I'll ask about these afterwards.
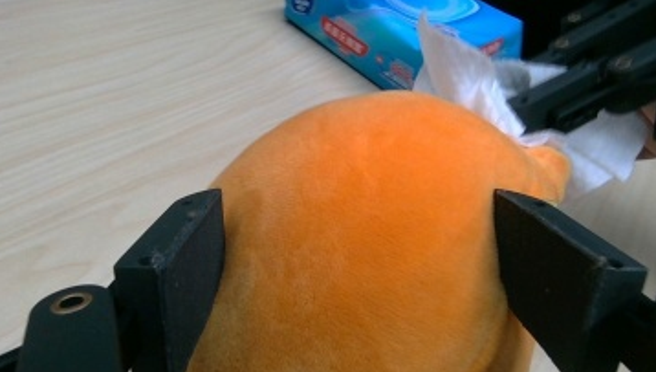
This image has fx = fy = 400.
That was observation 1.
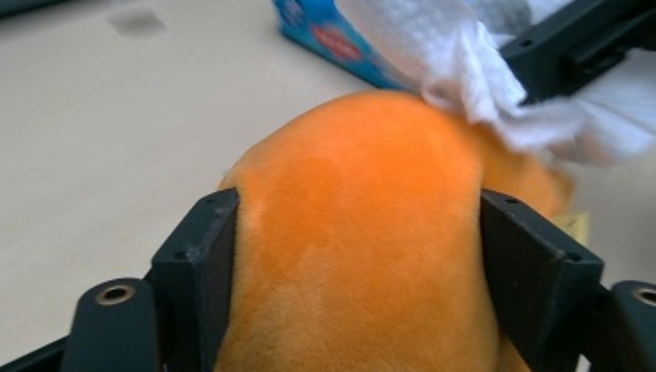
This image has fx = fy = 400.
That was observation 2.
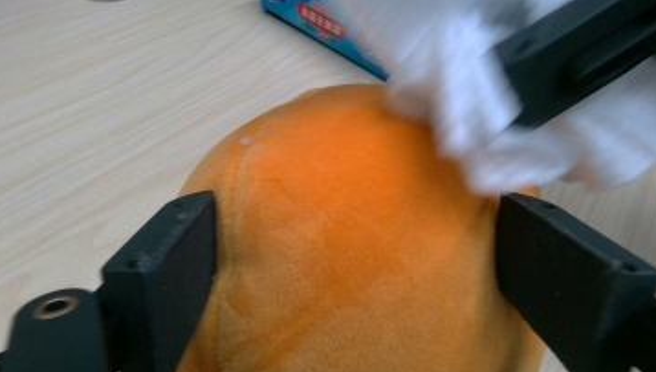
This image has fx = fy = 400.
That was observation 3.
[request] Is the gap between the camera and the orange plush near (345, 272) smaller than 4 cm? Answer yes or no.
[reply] No
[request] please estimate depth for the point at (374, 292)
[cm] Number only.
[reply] 7.9
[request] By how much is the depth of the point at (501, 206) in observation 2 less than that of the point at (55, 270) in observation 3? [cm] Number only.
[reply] 9.1
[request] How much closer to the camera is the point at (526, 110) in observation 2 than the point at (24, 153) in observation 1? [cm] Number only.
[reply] 10.9
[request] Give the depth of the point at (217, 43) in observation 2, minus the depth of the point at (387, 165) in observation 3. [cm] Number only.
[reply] 30.0
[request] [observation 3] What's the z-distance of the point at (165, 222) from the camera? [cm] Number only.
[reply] 7.6
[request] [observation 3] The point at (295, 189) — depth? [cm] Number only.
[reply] 8.4
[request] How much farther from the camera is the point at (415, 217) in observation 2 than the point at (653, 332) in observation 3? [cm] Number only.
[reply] 2.2
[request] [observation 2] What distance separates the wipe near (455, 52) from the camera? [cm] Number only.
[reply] 10.4
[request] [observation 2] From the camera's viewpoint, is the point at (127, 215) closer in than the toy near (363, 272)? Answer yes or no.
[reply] No
